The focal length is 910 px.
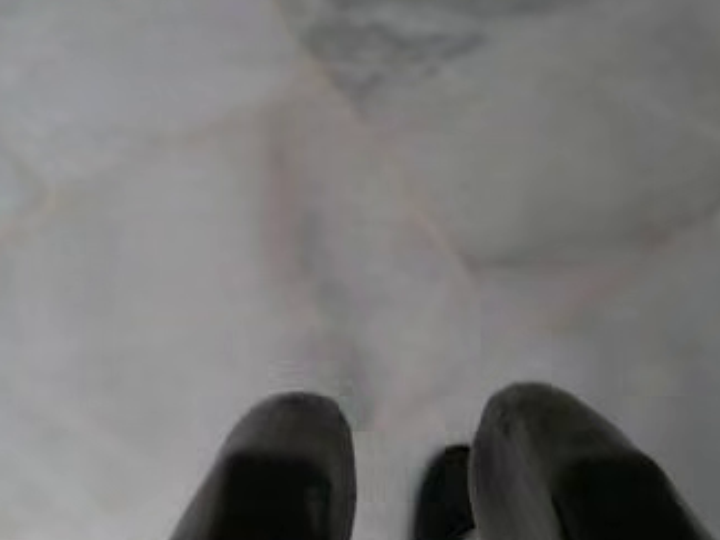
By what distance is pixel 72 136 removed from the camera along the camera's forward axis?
0.72 metres

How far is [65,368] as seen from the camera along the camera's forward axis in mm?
687

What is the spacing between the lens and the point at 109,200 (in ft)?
2.33

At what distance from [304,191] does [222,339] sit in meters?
0.13

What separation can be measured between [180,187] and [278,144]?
8.3 cm

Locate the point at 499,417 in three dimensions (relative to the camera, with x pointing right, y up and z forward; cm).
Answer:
(1.5, -1.6, 9.4)

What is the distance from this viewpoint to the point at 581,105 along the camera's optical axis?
755mm

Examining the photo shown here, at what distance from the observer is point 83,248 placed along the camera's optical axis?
0.70 m

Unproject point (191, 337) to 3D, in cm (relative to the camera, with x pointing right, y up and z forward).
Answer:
(-12.9, -5.2, 68.9)

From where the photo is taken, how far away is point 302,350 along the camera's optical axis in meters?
0.69

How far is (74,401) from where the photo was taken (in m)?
0.68

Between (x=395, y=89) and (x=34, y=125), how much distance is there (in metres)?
0.29

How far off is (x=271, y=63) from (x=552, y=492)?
2.248ft

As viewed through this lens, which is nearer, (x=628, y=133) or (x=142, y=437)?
(x=142, y=437)

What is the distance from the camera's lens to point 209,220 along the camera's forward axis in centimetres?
70.4

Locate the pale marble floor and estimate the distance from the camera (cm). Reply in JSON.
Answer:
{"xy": [74, 164], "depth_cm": 71.5}
